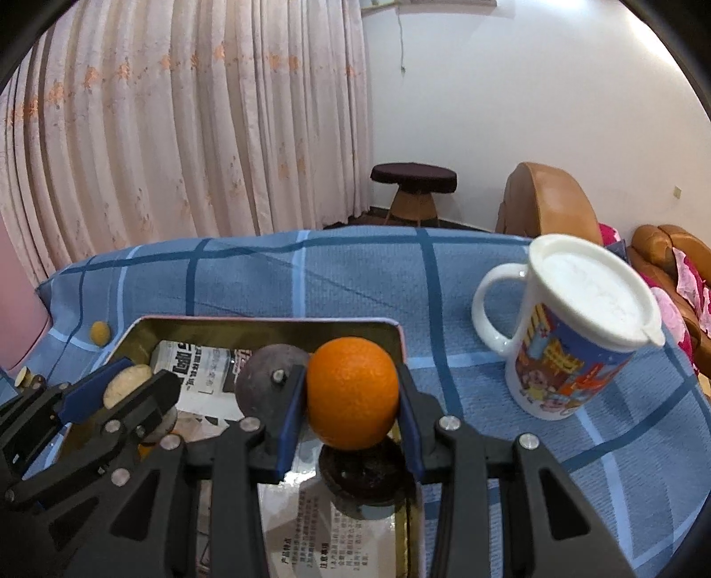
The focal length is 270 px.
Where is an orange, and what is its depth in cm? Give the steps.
Location: (351, 376)
Endpoints: (307, 393), (398, 393)
Apparent size = 398 − 307 = 91 px
True size ≈ 3.4 cm
Depth = focal length × true size ÷ apparent size = 270 × 3.4 ÷ 91 = 10.1 cm
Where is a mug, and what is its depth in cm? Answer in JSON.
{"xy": [561, 310], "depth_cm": 9.7}
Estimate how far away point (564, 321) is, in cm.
9.7
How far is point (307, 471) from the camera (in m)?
0.129
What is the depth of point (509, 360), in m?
0.161
